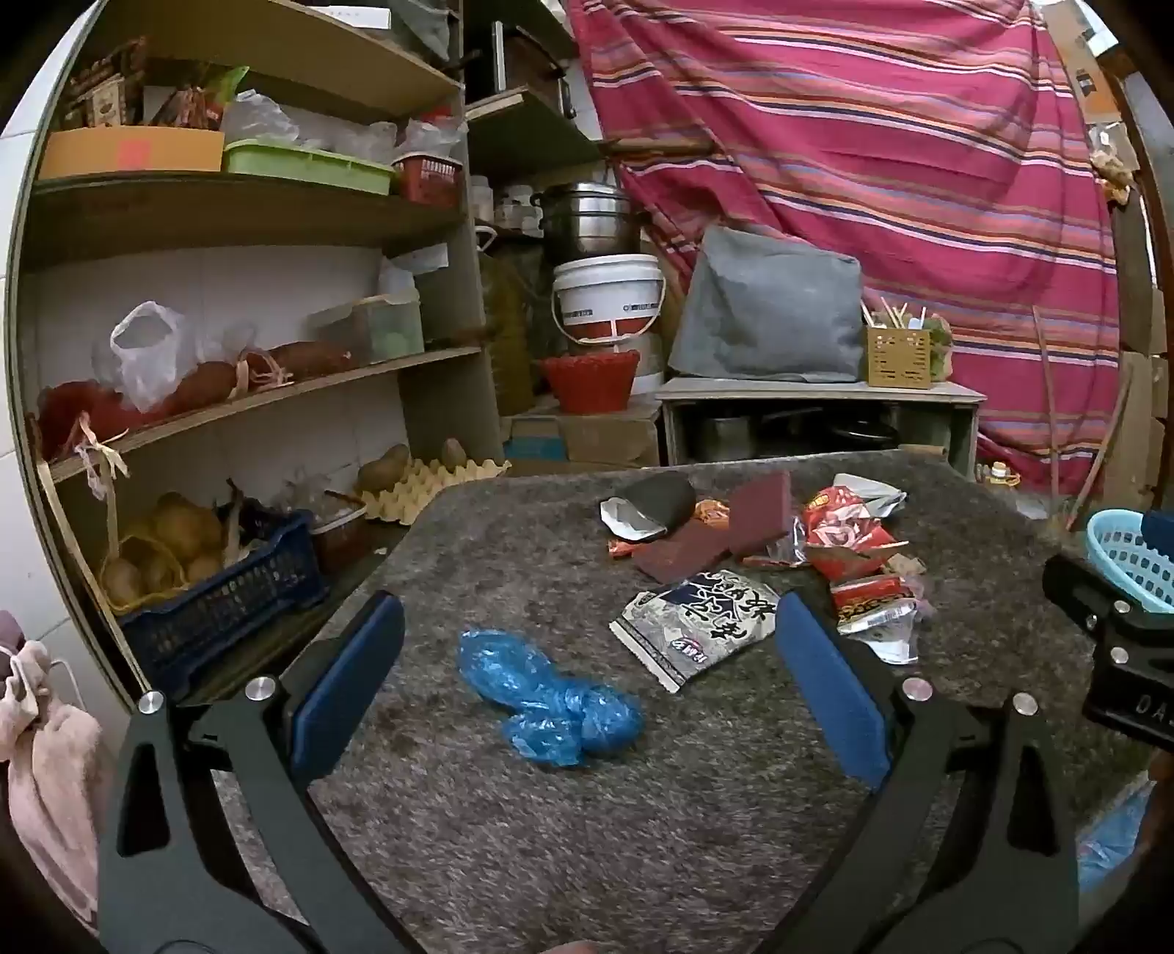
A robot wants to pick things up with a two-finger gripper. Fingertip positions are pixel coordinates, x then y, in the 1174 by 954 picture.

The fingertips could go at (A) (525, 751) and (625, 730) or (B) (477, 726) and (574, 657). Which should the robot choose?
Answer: B

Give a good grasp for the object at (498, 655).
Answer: [[490, 735], [575, 676]]

